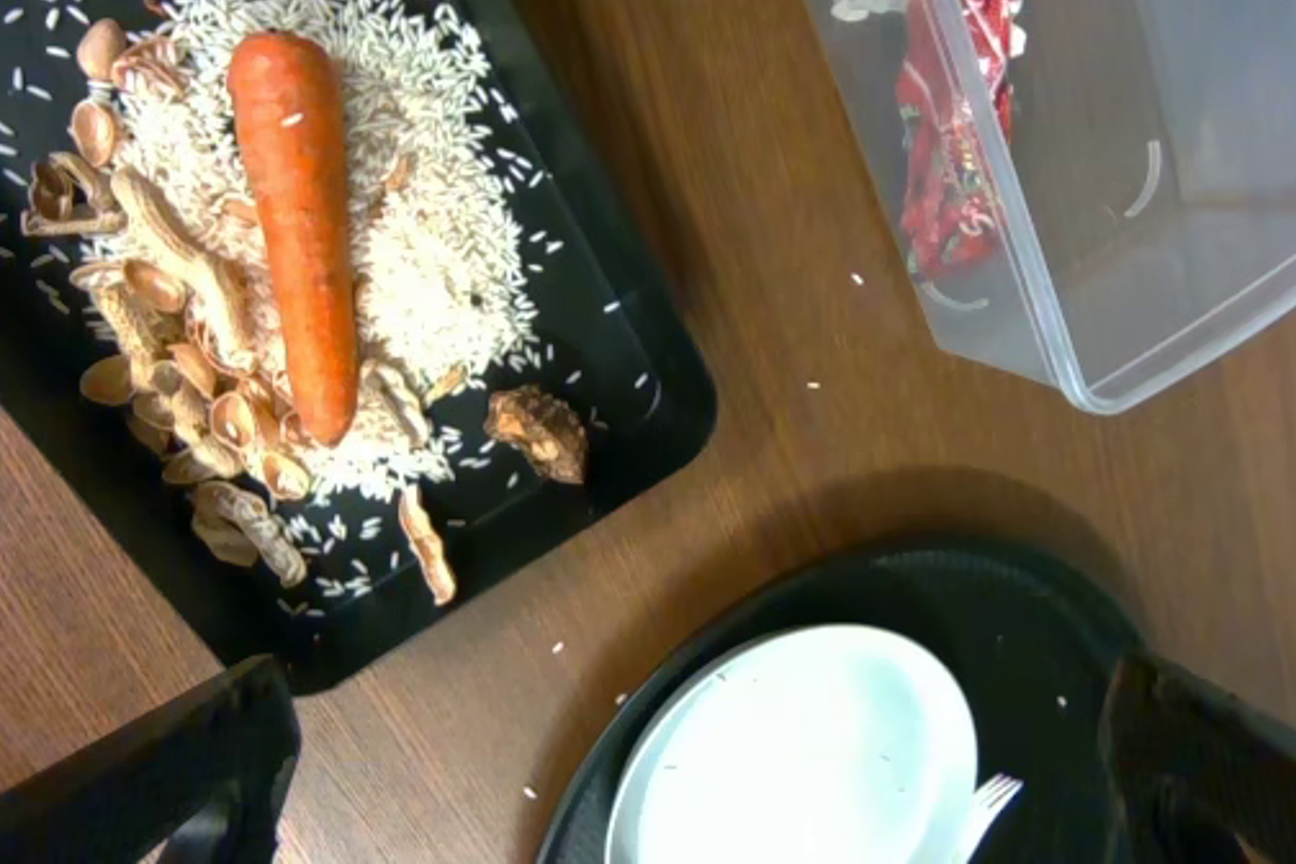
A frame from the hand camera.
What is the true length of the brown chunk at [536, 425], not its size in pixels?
42 mm

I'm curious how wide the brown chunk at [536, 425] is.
25 mm

